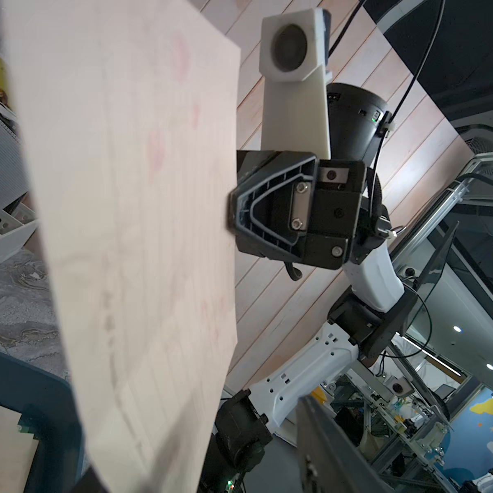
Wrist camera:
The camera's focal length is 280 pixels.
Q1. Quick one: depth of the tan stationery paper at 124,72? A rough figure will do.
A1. about 0.04 m

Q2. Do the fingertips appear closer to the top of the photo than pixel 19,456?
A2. yes

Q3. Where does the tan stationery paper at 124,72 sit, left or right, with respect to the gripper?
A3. left

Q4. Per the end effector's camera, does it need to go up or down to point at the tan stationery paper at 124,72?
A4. up

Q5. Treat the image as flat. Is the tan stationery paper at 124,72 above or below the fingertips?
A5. above

